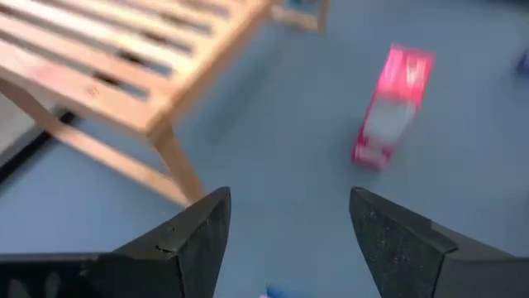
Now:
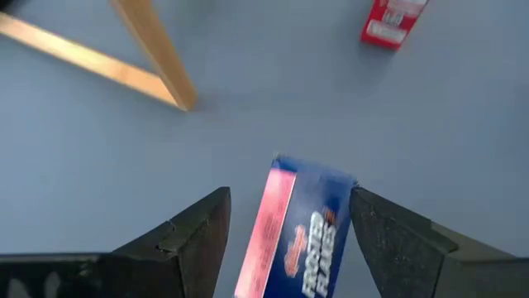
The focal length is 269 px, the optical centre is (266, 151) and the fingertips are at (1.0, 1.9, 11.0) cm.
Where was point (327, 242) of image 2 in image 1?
out of view
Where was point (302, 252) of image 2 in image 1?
out of view
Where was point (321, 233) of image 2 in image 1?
out of view
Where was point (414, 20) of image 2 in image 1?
[392, 149]
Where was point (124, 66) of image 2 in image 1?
[152, 172]
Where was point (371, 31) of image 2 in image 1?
[359, 155]
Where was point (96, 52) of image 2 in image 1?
[131, 159]
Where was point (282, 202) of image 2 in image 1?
out of view
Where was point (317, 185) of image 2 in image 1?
out of view
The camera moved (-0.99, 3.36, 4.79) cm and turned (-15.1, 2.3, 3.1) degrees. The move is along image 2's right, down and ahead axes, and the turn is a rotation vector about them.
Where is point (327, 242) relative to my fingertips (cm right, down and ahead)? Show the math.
Match in image 1: out of view, so can't triangulate
Estimated depth ~ 10.9 cm
Right of the camera = (x - centre x) * depth / focal length = (327 - 266) * 10.9 / 269 = 2.5 cm
Down from the camera = (y - centre y) * depth / focal length = (242 - 151) * 10.9 / 269 = 3.7 cm
From the fingertips = (right, down, depth) - fingertips = (2.5, 3.7, 10.9) - (1.0, 1.9, 11.0) = (1.5, 1.8, -0.1) cm
If I closed now, would that point be between the fingertips? maybe
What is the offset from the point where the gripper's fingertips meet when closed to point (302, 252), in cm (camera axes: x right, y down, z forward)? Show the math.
Match in image 1: out of view, so can't triangulate
Estimated depth ~ 10.8 cm
Right of the camera = (x - centre x) * depth / focal length = (302 - 266) * 10.8 / 269 = 1.4 cm
Down from the camera = (y - centre y) * depth / focal length = (252 - 151) * 10.8 / 269 = 4.1 cm
From the fingertips = (right, down, depth) - fingertips = (1.4, 4.1, 10.8) - (1.0, 1.9, 11.0) = (0.4, 2.2, -0.2) cm
If I closed now, would that point be between the fingertips? no
